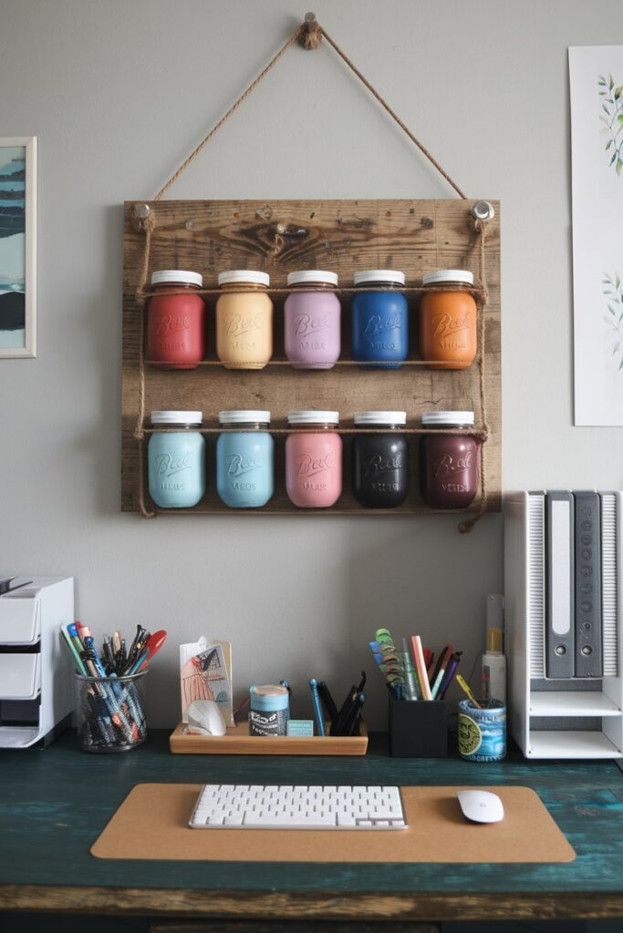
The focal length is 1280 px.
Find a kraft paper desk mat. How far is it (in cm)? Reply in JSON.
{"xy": [337, 844], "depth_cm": 165.9}
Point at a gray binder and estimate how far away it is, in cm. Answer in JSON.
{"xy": [558, 585], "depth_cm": 191.3}
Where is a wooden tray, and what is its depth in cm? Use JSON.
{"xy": [266, 744], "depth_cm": 195.0}
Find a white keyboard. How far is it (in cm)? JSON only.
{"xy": [299, 808], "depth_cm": 173.0}
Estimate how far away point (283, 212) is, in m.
2.082
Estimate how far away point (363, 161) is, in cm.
209.7
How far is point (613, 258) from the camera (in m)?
2.091
